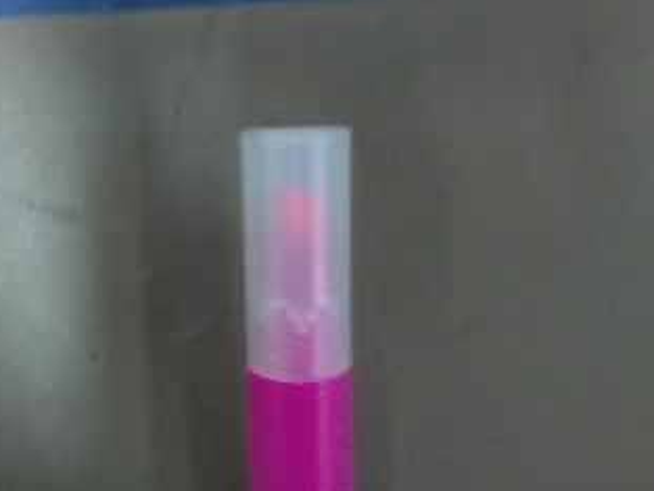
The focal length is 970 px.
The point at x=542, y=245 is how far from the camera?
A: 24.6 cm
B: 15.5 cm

B

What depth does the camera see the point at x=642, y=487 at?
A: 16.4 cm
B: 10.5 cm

A

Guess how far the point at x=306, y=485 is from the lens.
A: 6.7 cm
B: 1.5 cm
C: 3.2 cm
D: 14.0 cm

D

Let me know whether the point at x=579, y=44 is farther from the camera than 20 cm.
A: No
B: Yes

A

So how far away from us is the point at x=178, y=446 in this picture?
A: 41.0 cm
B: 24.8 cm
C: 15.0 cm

C

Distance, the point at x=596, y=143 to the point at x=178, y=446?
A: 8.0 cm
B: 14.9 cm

A

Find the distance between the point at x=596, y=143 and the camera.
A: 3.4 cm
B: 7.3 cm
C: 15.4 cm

C

